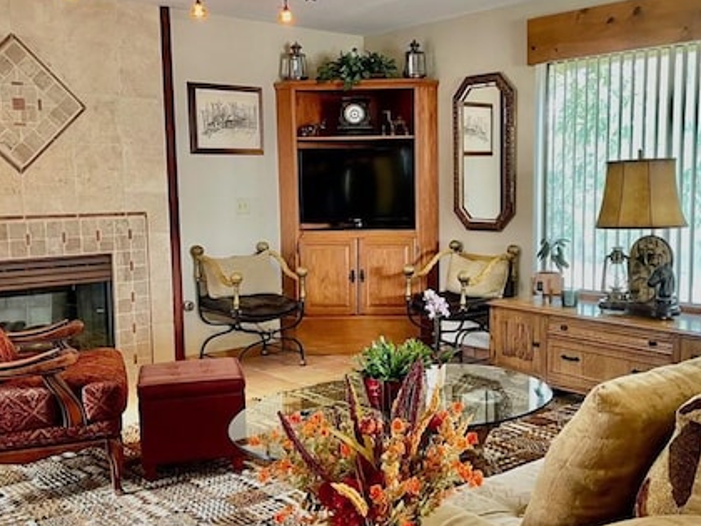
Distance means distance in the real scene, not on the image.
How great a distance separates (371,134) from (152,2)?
1.81m

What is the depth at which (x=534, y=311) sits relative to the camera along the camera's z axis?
4.70 meters

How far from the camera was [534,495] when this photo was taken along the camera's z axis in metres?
1.51

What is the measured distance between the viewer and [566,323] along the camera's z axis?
14.8 ft

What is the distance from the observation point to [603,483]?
1390mm

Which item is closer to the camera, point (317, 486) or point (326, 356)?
point (317, 486)

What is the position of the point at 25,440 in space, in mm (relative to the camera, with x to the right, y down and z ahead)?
(-1291, 707, 3236)

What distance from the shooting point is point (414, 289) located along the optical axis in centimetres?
603

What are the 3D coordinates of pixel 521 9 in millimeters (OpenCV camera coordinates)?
(1168, -1730, 5386)

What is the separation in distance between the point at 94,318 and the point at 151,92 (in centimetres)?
157

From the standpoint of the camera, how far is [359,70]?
6.01 m

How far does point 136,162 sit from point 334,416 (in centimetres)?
433

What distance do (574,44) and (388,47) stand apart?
1859 mm

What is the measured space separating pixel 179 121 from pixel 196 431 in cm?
287

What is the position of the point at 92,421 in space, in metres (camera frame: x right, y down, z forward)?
(-1.05, 0.65, 3.30)

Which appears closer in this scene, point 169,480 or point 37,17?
point 169,480

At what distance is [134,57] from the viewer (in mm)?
5429

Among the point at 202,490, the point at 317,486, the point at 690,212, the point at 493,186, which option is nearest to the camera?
the point at 317,486

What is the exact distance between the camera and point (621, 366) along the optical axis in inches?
167

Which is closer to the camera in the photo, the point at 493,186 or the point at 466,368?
the point at 466,368

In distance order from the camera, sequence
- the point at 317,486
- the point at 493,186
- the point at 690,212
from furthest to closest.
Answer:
the point at 493,186, the point at 690,212, the point at 317,486

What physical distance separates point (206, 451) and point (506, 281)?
279 cm

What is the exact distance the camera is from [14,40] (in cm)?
497
